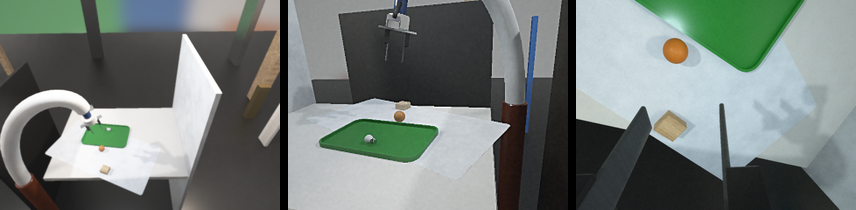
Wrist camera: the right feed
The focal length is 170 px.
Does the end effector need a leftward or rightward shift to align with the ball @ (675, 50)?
left

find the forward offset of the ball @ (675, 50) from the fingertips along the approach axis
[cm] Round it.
16 centimeters

